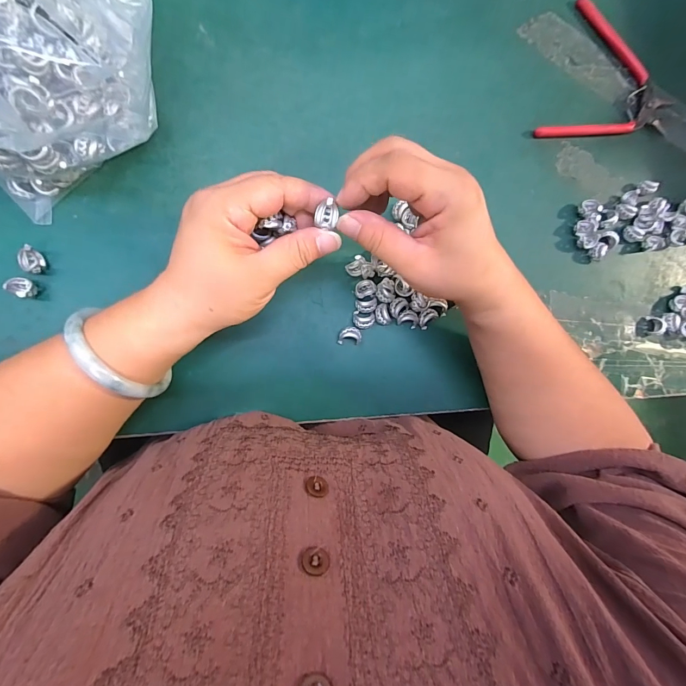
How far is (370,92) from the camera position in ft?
0.97

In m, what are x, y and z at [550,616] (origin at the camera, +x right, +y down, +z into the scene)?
(0.090, 0.119, 0.152)

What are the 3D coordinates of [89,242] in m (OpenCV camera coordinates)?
(-0.191, -0.076, 0.266)

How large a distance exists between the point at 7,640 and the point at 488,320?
0.27 meters

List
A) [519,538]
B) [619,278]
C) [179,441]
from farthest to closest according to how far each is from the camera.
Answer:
1. [619,278]
2. [179,441]
3. [519,538]

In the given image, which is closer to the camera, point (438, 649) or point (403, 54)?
point (438, 649)

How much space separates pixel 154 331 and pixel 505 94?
0.36 m

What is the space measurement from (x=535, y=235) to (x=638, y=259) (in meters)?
0.11

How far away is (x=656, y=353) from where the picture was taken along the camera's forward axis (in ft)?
1.11

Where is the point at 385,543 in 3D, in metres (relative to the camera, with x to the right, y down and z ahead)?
(0.021, 0.100, 0.176)

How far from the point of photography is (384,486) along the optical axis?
7.83 inches

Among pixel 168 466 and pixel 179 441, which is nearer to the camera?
pixel 168 466

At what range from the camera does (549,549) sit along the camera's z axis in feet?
0.58

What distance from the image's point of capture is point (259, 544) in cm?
16.7

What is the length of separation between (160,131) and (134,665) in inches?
12.65

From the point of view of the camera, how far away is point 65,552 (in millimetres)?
170

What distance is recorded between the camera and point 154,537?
16.4 centimetres

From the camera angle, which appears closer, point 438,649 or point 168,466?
point 438,649

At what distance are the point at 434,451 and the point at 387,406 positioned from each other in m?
0.08

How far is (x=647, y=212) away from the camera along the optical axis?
322 millimetres

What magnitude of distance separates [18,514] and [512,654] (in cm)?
25.8

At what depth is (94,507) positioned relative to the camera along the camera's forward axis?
0.20 meters

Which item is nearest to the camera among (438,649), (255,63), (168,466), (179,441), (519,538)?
(438,649)
